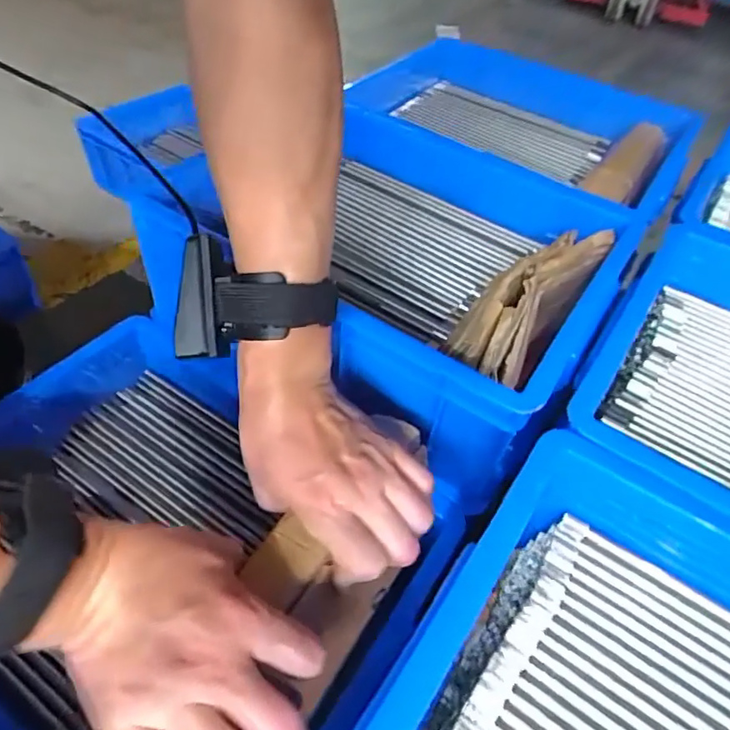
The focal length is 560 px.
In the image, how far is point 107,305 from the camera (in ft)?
2.797

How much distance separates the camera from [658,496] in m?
0.267

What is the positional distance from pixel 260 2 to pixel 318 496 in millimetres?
232

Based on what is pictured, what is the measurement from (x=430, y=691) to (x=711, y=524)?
0.155 m

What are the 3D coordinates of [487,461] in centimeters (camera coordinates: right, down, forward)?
(8.1, 6.4, 36.7)

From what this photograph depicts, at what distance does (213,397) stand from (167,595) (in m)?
0.274

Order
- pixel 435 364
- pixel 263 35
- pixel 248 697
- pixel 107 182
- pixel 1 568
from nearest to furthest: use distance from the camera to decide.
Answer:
pixel 1 568 → pixel 248 697 → pixel 263 35 → pixel 435 364 → pixel 107 182

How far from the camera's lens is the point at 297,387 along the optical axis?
0.307 meters

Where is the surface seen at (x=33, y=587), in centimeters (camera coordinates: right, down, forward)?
(-12.6, 8.5, 21.2)

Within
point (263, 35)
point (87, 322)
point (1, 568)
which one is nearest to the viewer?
point (1, 568)

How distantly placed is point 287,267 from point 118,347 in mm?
273

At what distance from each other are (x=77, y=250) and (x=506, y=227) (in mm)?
720

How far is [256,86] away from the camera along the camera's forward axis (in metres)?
0.260

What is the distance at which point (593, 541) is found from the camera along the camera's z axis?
296mm

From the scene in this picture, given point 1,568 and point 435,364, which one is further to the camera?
point 435,364

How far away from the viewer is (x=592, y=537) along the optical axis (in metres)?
0.297

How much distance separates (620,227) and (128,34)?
77.65 inches

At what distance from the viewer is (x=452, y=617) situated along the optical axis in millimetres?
231

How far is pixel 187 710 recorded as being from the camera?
221mm

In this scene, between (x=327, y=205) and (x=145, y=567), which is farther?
(x=327, y=205)

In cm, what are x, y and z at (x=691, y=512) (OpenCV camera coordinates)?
(15.7, 7.1, 26.7)

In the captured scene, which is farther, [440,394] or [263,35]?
[440,394]

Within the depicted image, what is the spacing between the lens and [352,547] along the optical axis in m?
0.278
